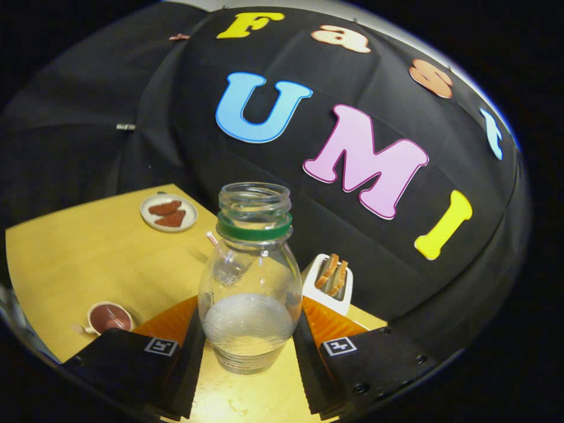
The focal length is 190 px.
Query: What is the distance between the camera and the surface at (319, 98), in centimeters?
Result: 50.2 cm.
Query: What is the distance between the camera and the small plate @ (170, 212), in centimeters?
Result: 58.1 cm.
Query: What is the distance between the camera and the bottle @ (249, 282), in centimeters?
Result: 8.8 cm.
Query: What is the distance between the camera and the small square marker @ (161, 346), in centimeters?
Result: 5.4 cm.
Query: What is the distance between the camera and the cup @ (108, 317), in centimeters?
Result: 17.5 cm.
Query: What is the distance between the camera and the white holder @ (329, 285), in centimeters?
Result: 37.7 cm.
